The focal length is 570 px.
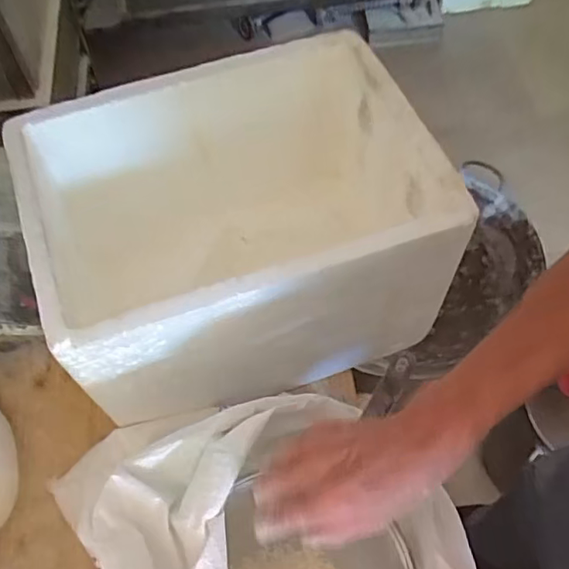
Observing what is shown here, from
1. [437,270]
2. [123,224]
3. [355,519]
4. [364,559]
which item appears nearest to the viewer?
[355,519]

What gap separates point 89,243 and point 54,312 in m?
0.30

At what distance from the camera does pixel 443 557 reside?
454 mm

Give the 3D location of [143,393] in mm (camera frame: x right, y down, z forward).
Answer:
(-165, 129, 648)

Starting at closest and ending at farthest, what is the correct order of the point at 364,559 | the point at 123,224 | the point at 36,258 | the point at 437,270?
the point at 364,559
the point at 36,258
the point at 437,270
the point at 123,224

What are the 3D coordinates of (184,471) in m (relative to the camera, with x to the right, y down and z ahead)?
(-0.091, 0.170, 0.495)

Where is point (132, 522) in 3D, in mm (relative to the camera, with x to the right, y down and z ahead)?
(-127, 198, 447)

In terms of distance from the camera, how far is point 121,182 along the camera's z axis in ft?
2.67

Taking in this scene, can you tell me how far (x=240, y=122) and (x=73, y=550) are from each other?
604 millimetres

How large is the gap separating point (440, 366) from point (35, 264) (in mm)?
871

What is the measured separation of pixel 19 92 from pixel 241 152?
112.1cm

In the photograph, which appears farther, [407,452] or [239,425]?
[239,425]

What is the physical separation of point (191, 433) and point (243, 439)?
0.165 feet

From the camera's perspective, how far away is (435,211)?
59.1 centimetres

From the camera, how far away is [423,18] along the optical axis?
2.70 metres

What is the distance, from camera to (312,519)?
40.6 centimetres

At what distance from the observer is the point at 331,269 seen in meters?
0.57

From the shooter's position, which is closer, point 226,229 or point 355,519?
point 355,519

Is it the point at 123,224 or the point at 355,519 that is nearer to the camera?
the point at 355,519

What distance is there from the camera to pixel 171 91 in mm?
760

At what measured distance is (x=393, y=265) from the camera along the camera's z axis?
606mm

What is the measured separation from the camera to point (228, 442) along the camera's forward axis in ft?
1.62

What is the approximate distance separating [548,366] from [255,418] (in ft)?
0.84
